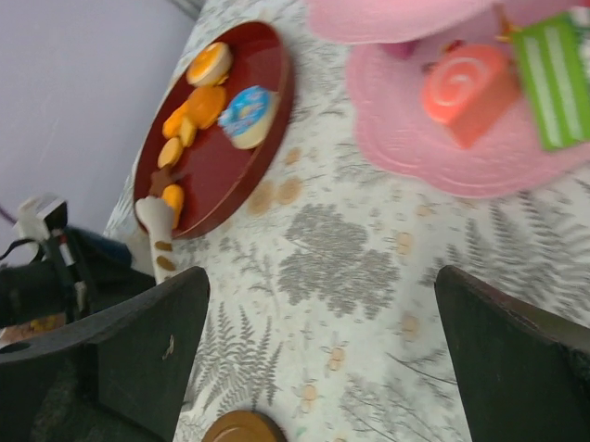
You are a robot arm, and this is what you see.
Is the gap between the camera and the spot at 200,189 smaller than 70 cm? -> yes
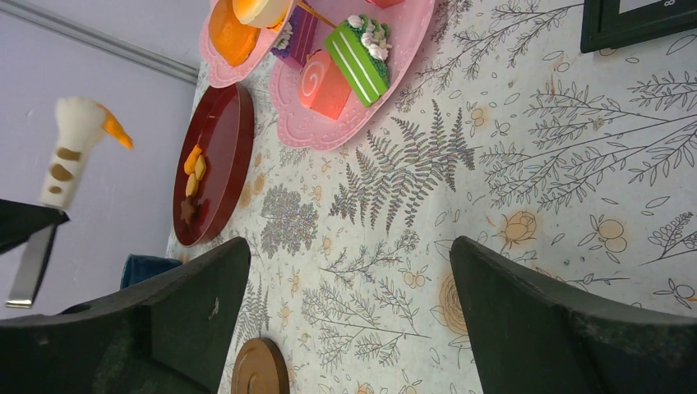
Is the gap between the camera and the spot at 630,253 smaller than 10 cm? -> no
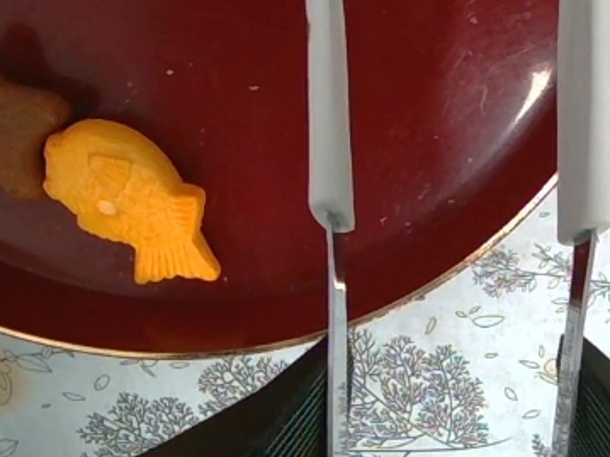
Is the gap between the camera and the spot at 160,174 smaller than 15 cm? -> no
